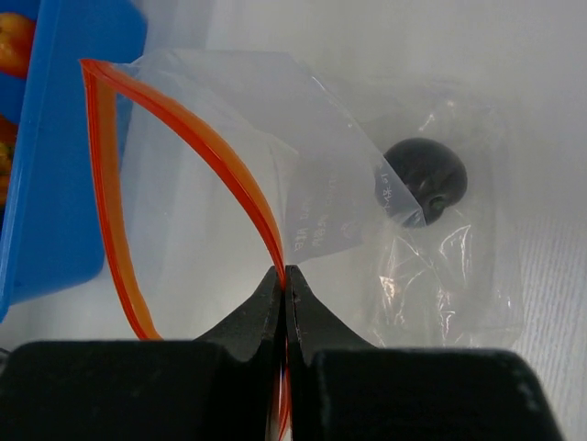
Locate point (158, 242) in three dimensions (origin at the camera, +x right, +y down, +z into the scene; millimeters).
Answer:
(-152, 21, 404)

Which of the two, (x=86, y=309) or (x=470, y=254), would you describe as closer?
(x=470, y=254)

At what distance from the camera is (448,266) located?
0.935 feet

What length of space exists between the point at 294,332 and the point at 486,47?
11.77 inches

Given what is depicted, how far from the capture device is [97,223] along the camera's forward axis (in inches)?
16.16

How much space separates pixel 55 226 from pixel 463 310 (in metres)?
0.385

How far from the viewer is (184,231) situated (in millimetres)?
390

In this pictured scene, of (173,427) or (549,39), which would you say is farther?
(549,39)

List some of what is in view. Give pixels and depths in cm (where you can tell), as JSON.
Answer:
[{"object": "bag", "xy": [303, 184]}, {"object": "blue tray", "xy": [64, 184], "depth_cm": 35.6}]

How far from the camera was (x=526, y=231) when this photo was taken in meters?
0.265

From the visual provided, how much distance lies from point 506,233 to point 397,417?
0.934 feet

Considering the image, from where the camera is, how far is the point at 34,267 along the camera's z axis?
1.122 feet

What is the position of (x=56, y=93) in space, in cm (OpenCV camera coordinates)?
(-21.7, -11.9, 32.5)

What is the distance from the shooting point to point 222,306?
1.205 feet

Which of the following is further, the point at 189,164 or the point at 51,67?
the point at 189,164

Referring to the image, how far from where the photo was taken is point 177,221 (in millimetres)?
394

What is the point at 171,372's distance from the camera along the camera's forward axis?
32 millimetres

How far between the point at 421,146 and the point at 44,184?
1.105 feet
